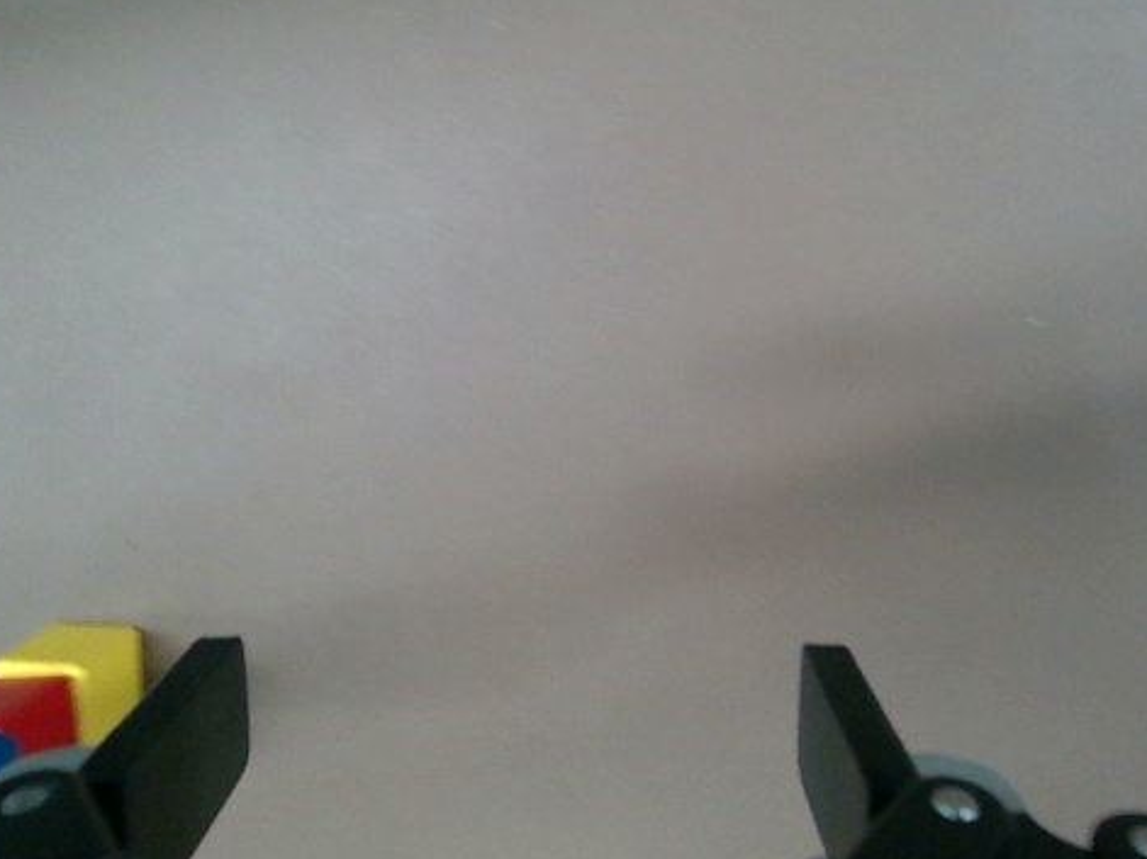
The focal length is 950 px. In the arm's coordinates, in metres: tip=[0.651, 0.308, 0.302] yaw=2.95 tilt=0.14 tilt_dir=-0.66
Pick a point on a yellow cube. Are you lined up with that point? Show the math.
Yellow cube: pixel (98, 660)
Where the gripper would land: (643, 412)
Offset right in the picture: about -0.275 m
Offset up in the picture: about -0.122 m
Picture right, in the arm's axes = (cos(yaw), sin(yaw)) = (cos(2.95), sin(2.95)) = (-0.982, 0.190)
Picture up, in the arm's axes = (-sin(yaw), cos(yaw)) = (-0.190, -0.982)
Move = offset right * picture right + offset up * picture up = -0.275 * (-0.982, 0.190) + (-0.122) * (-0.190, -0.982) = (0.293, 0.068) m
Target = tip + move = (0.651, 0.308) + (0.293, 0.068) = (0.944, 0.376) m
Length of the move = sqrt(0.293^2 + 0.068^2) = 0.301 m
Lined up (within 0.02 m)? 0.301 >= 0.02, so no
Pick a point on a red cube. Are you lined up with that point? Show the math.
Red cube: pixel (23, 709)
Where the gripper would land: (643, 412)
Offset right in the picture: about -0.279 m
Offset up in the picture: about -0.125 m
Picture right, in the arm's axes = (cos(yaw), sin(yaw)) = (cos(2.95), sin(2.95)) = (-0.982, 0.190)
Picture up, in the arm's axes = (-sin(yaw), cos(yaw)) = (-0.190, -0.982)
Move = offset right * picture right + offset up * picture up = -0.279 * (-0.982, 0.190) + (-0.125) * (-0.190, -0.982) = (0.298, 0.070) m
Target = tip + move = (0.651, 0.308) + (0.298, 0.070) = (0.949, 0.378) m
Length of the move = sqrt(0.298^2 + 0.070^2) = 0.306 m
Lined up (within 0.02 m)? 0.306 >= 0.02, so no
